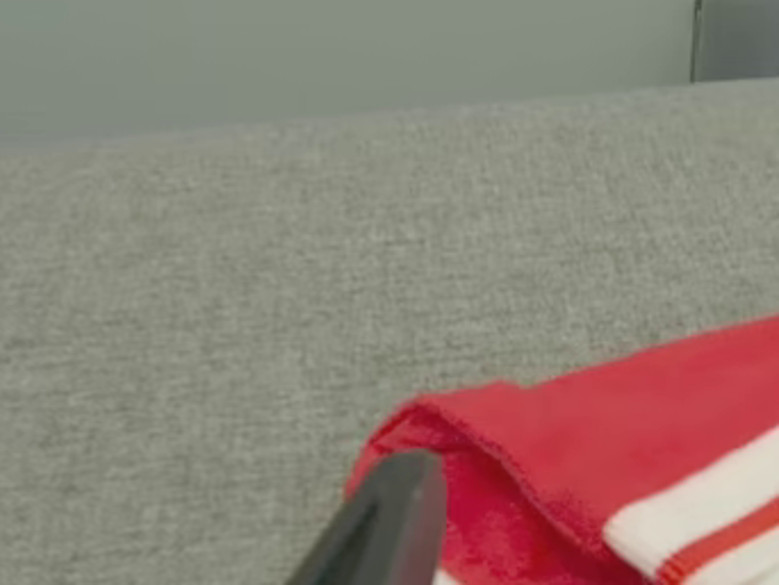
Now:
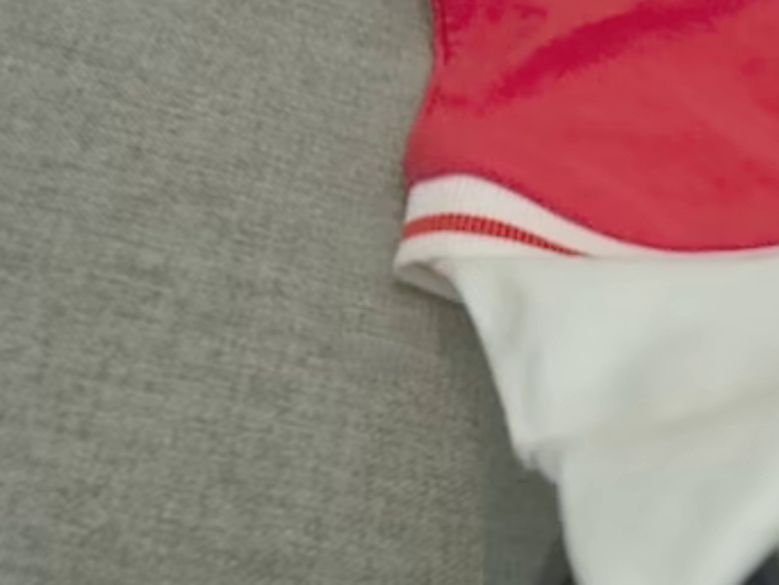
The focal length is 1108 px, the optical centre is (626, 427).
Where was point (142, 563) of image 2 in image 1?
out of view
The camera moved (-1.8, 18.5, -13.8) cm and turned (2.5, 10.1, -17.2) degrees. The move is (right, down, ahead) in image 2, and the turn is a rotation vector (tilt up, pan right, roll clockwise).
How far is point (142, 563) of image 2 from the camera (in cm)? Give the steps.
Match in image 1: out of view, so can't triangulate
Depth by eye ~ 12.1 cm
